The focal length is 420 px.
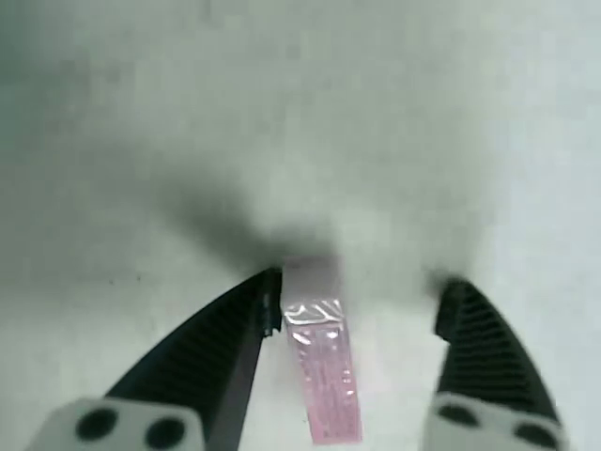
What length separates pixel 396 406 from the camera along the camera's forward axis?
177 millimetres

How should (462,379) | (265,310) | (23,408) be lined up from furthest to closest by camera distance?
1. (23,408)
2. (265,310)
3. (462,379)

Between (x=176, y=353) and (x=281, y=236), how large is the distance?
0.186ft

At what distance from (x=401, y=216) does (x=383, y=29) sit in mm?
56

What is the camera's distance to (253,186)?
5.23 inches

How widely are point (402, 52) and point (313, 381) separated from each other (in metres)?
0.099

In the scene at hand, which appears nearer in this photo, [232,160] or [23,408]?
[232,160]

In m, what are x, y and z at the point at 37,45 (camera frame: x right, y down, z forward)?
(-0.074, -0.049, 0.115)

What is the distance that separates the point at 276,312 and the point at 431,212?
0.192ft

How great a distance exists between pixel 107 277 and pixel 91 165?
4.0 centimetres

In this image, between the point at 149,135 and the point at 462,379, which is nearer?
the point at 462,379

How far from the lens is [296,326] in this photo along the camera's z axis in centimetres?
12.2

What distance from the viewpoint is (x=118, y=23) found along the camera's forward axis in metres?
0.112

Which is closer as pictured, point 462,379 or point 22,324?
point 462,379

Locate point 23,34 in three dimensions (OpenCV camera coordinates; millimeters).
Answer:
(-76, -51, 112)

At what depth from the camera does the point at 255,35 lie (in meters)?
0.113

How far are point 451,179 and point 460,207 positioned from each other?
0.010m

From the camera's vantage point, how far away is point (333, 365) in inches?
5.04

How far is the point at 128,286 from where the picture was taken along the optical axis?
0.150m

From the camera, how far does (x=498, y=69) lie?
0.117 meters

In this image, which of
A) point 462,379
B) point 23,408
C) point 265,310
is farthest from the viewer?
point 23,408

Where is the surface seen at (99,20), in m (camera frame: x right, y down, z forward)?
(-0.056, -0.055, 0.113)

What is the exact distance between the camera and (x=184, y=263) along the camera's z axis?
0.146 m
